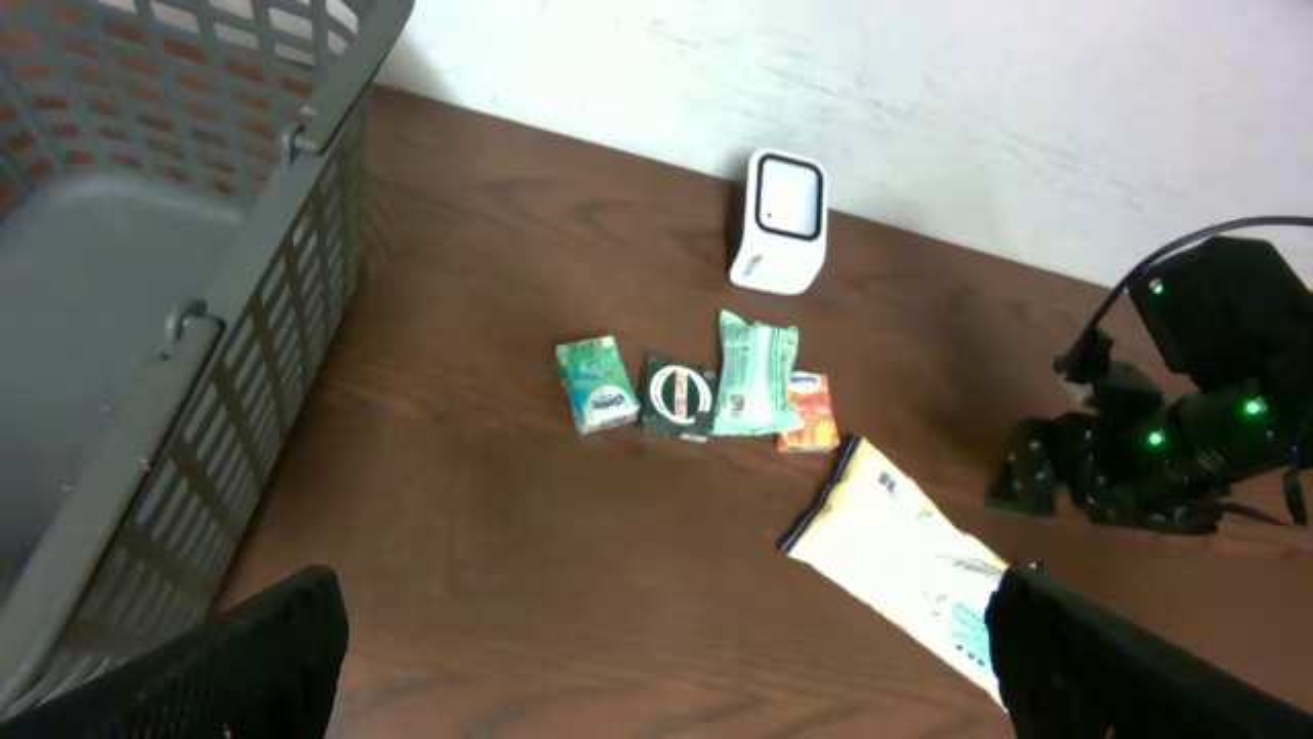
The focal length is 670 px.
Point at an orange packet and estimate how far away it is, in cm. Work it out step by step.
Position in the image: (813, 438)
Edges: (809, 372), (809, 450)
Apparent size = 450 - 372 = 78 px
Actual size ~ 7.3 cm
Depth = focal length * actual size / apparent size = 670 * 7.3 / 78 = 62.7 cm
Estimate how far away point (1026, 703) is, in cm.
8.3
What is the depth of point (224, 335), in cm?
23.9
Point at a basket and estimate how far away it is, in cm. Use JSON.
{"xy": [185, 101], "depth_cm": 46.4}
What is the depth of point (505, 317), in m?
0.59
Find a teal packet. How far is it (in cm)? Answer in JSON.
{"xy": [753, 409], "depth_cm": 57.6}
